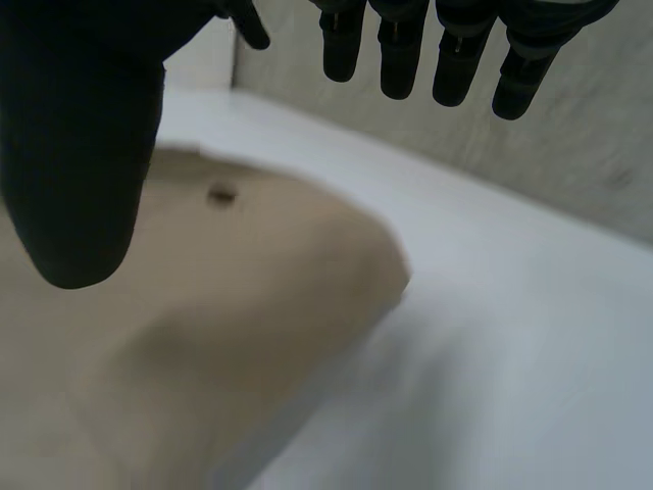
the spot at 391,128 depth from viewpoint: 72.2 centimeters.
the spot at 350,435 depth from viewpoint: 19.8 centimeters.
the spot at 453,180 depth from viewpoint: 62.5 centimeters.
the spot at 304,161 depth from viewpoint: 54.7 centimeters.
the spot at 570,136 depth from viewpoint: 55.3 centimeters.
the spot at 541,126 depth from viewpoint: 57.3 centimeters.
